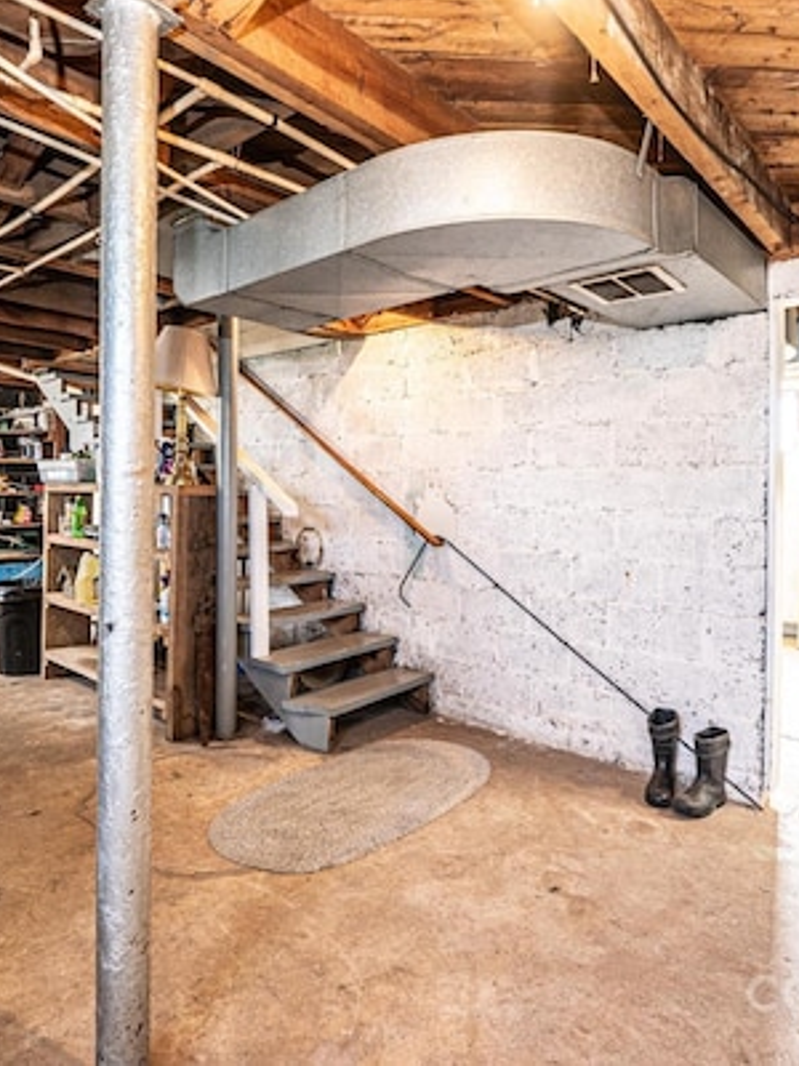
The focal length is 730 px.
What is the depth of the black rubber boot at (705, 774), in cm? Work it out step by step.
Edge pixels: (723, 727), (694, 819)
True size ~ 38.9 cm
Size in pixels = sqrt((723 - 694)**2 + (819 - 727)**2) = 96 px
Distance = focal length * true size / size in pixels = 730 * 38.9 / 96 = 295.8 cm
